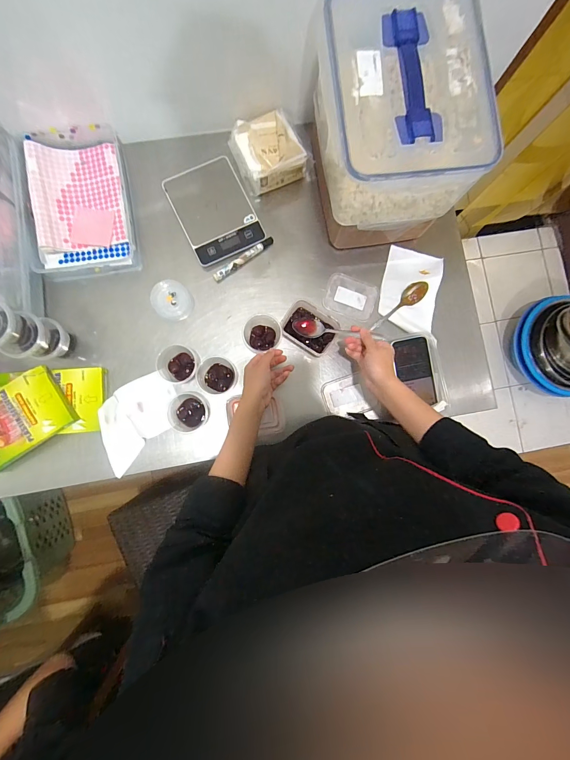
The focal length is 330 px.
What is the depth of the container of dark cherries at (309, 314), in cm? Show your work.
Opposite edges: (286, 313), (332, 344)
Real size across the line of sight ≈ 10.9 cm
Apparent size = √((332 - 286)² + (344 - 313)²) = 55 px
Depth = focal length · real size / apparent size = 330 · 10.9 / 55 = 65.4 cm
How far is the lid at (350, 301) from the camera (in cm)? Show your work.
Opposite edges: (327, 287), (375, 308)
Real size across the line of sight ≈ 10.8 cm
Apparent size = √((375 - 327)² + (308 - 287)²) = 52 px
Depth = focal length · real size / apparent size = 330 · 10.8 / 52 = 68.5 cm
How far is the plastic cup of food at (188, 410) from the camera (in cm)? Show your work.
Opposite edges: (168, 414), (209, 414)
Real size across the line of sight ≈ 8.2 cm
Apparent size = 209 - 168 = 41 px
Depth = focal length · real size / apparent size = 330 · 8.2 / 41 = 66.0 cm
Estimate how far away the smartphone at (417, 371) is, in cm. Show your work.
Opposite edges: (419, 336), (430, 405)
Real size across the line of sight ≈ 14.1 cm
Apparent size = √((430 - 419)² + (405 - 336)²) = 70 px
Depth = focal length · real size / apparent size = 330 · 14.1 / 70 = 66.5 cm
